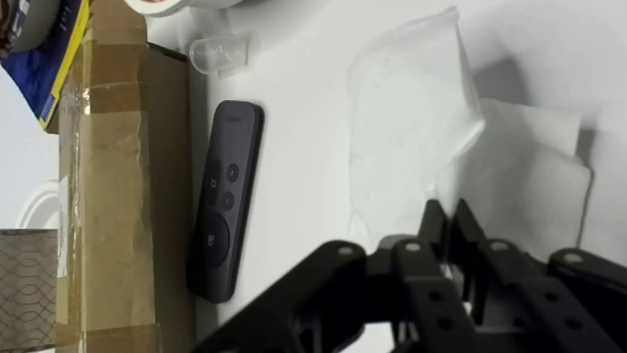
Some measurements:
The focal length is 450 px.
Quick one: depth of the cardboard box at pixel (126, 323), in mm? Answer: About 272 millimeters.
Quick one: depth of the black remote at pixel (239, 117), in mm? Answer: About 305 millimeters.
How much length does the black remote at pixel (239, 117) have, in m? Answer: 0.139 meters.
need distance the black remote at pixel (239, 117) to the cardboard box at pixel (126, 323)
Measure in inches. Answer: Around 5.8 inches, point to point.
